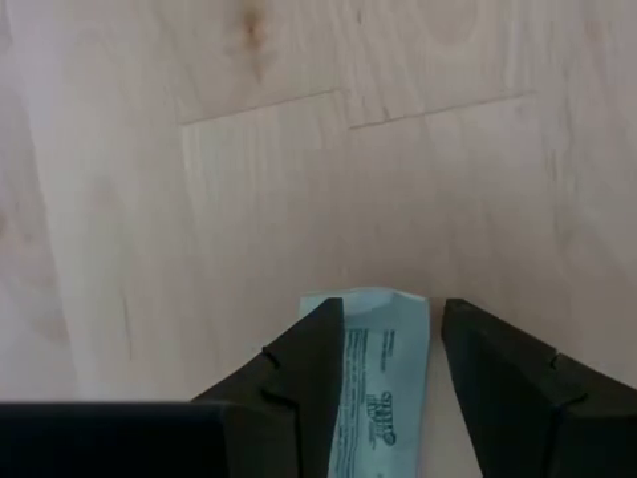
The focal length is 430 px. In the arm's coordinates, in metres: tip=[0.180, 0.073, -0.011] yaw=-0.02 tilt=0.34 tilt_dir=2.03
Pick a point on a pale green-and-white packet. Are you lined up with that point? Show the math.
Pale green-and-white packet: at (374, 385)
Going straight down, the gripper lands at: (393, 316)
Error right in the picture: about -0.005 m
Error up in the picture: about -0.019 m
Picture right, in the arm's axes = (cos(yaw), sin(yaw)) = (cos(-0.02), sin(-0.02)) = (1.000, -0.020)
Picture up, in the arm's axes = (-sin(yaw), cos(yaw)) = (0.020, 1.000)
Move = error right * picture right + error up * picture up = -0.005 * (1.000, -0.020) + (-0.019) * (0.020, 1.000) = (-0.005, -0.019) m
New position = tip + move = (0.180, 0.073) + (-0.005, -0.019) = (0.175, 0.054) m
Distance to move = sqrt((-0.005)^2 + (-0.019)^2) = 0.01965 m
Lined up (within 0.02 m)? 0.01965 < 0.02, so yes
